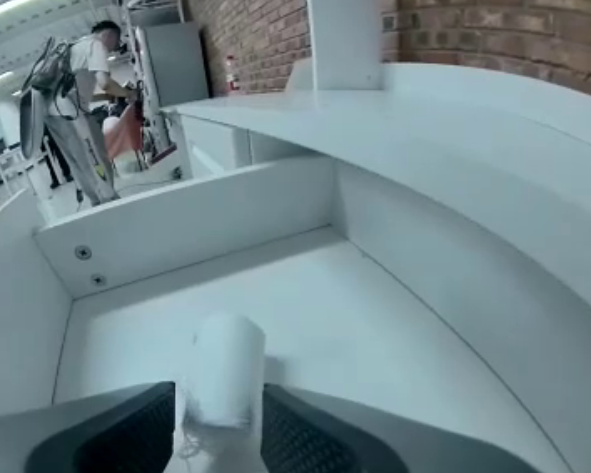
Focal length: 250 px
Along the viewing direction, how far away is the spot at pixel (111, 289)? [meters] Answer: 0.189
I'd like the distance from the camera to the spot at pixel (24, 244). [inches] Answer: 4.6
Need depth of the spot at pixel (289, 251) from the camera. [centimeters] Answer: 24.9
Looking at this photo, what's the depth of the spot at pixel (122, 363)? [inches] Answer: 5.3
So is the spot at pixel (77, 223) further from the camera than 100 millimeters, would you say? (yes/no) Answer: yes
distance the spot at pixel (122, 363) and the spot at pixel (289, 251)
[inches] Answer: 7.0
